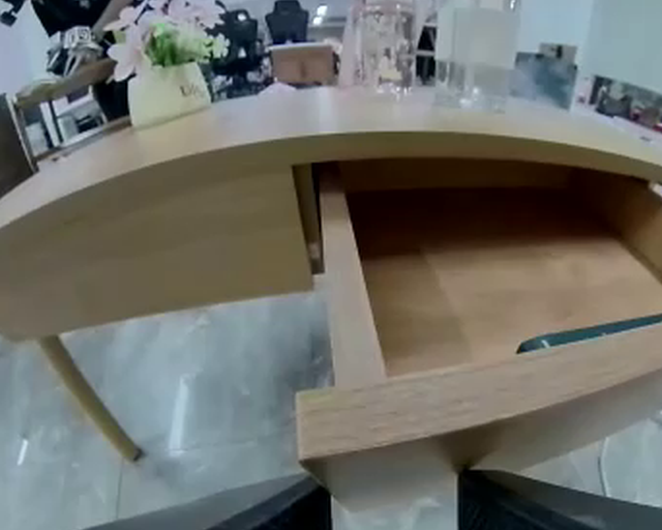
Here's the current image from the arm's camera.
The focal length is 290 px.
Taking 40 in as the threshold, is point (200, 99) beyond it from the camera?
no
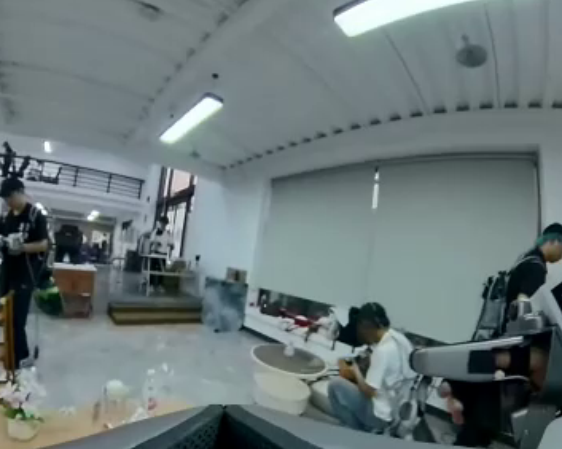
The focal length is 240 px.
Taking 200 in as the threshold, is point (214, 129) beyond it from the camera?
no
